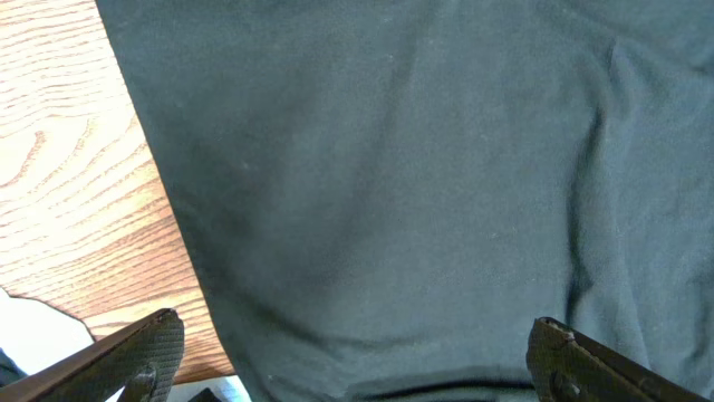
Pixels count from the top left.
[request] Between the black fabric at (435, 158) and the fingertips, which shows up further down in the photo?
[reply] the fingertips
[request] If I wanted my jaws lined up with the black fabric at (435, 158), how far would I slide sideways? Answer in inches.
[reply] 2.2 in to the right
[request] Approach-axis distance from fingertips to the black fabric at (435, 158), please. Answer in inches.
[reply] 6.9 in
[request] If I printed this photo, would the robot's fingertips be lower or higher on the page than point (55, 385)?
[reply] higher
